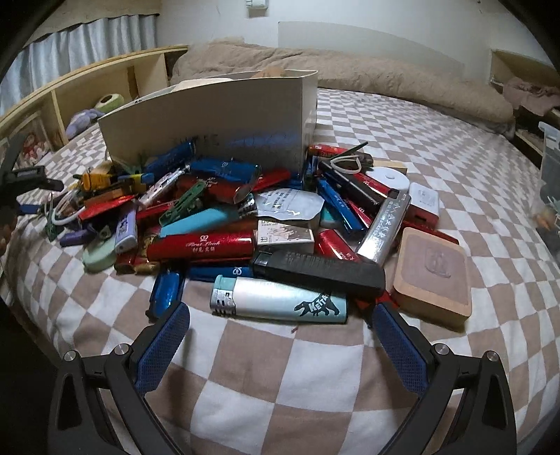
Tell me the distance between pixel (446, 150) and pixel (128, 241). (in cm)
56 centimetres
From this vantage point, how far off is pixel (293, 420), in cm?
8 centimetres
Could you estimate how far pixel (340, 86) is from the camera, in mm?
771 millimetres
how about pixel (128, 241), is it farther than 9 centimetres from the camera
Yes
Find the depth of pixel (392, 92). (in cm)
71 centimetres
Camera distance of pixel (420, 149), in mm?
327 millimetres
